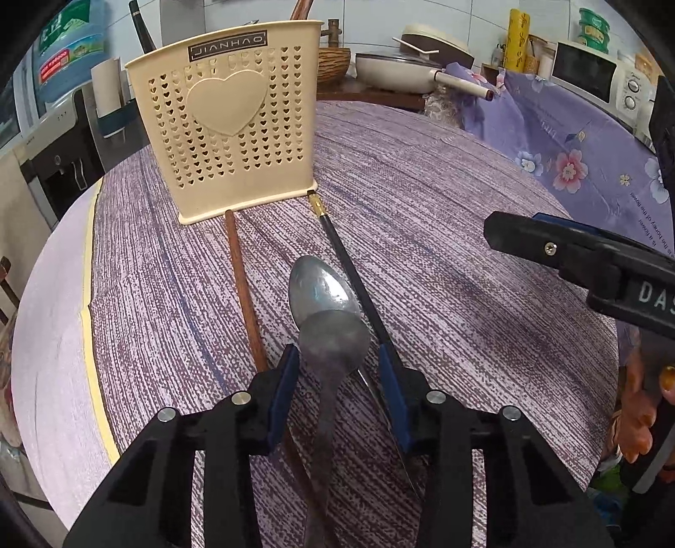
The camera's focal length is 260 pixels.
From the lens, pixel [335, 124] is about 36.1 centimetres away.
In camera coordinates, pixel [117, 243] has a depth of 18.4 centimetres.
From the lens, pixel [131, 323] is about 13.4 centimetres away.
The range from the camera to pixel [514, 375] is 12.0 centimetres.
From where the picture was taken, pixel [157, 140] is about 13.2 centimetres away.
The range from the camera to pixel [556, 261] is 7.5 centimetres.
